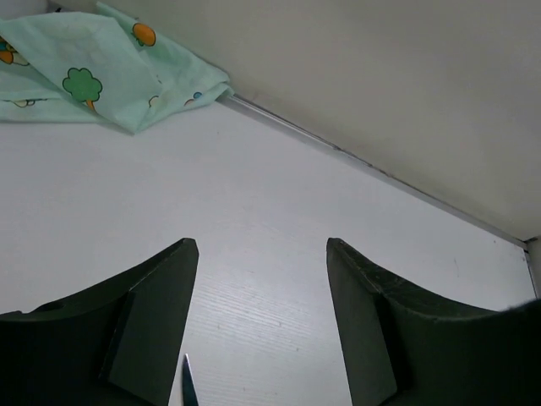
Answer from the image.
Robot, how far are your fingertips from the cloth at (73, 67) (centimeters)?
41.9 cm.

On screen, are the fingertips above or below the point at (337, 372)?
Above.

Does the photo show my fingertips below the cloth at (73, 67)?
Yes.

